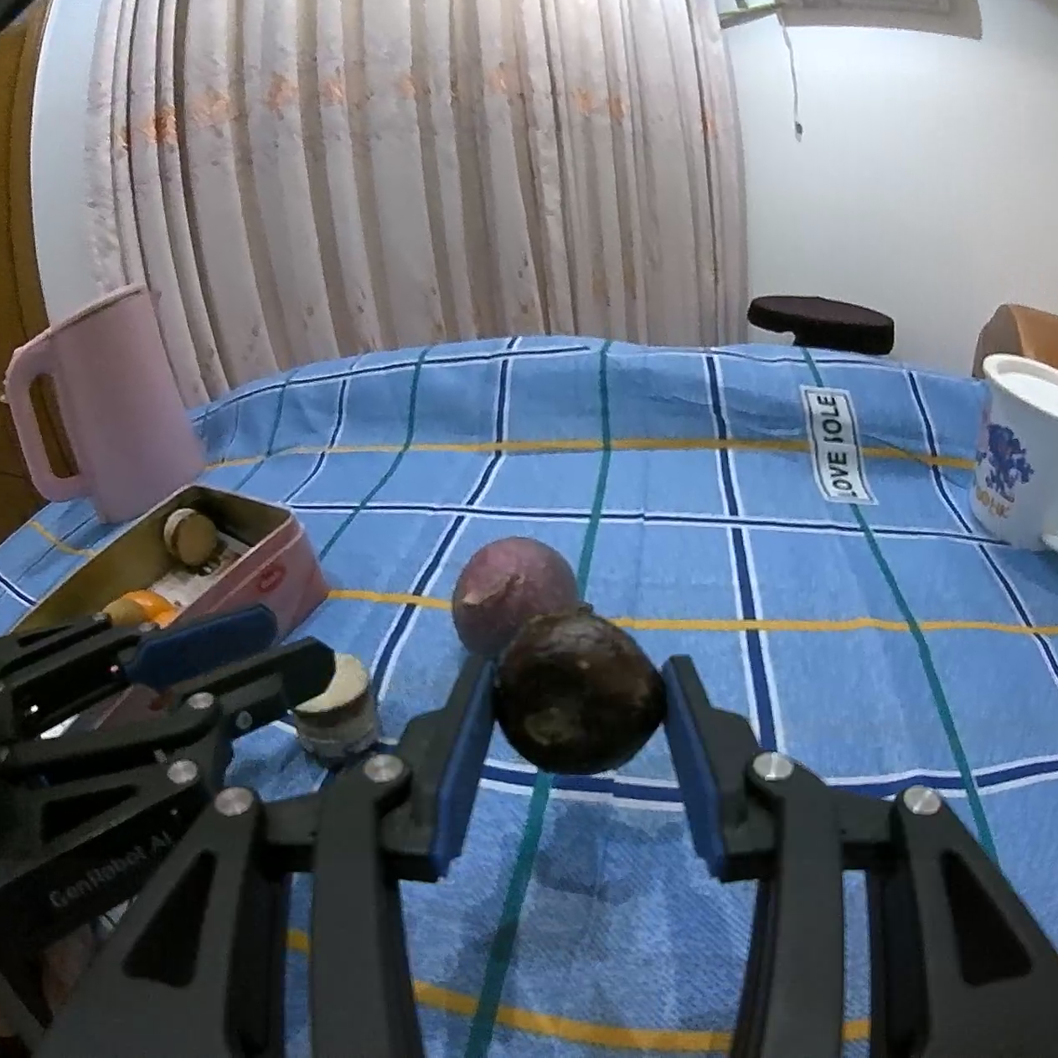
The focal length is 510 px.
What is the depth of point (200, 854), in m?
0.050
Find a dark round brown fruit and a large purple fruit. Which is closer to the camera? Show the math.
Dark round brown fruit: at (577, 696), depth: about 10.5 cm
Large purple fruit: at (516, 579), depth: about 17.8 cm
Compare the depths: 10.5 < 17.8
Answer: dark round brown fruit
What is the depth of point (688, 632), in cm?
20.5
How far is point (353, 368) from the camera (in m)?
0.414
